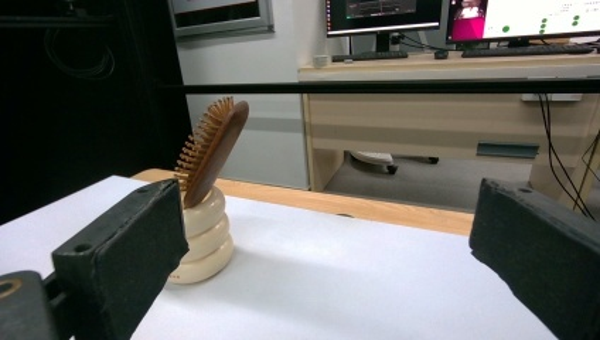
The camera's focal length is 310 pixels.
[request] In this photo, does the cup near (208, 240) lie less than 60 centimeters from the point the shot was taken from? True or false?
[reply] true
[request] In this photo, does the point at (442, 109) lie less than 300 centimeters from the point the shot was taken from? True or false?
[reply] true
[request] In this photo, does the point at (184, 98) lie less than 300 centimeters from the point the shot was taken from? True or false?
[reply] true
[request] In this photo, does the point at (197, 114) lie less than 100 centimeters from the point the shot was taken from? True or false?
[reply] false
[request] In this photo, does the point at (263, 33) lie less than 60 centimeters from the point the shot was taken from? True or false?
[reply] false
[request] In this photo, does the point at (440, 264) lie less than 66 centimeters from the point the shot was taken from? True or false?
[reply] true
